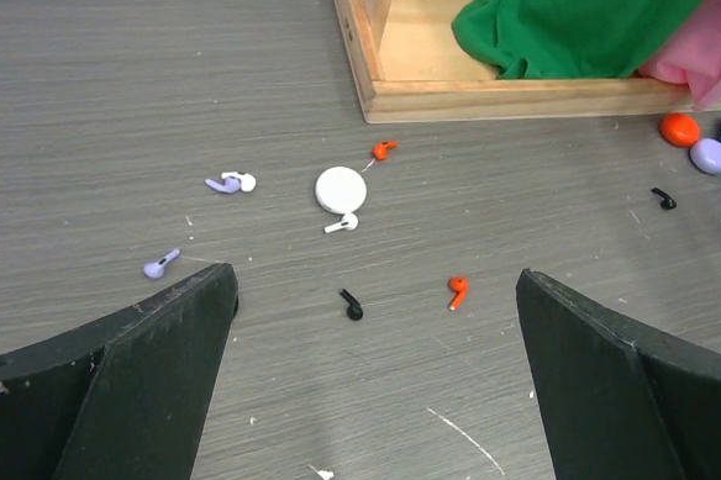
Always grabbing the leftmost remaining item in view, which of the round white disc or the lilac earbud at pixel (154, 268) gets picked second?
the round white disc
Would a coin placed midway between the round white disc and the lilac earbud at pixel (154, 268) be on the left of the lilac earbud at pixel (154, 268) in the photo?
no
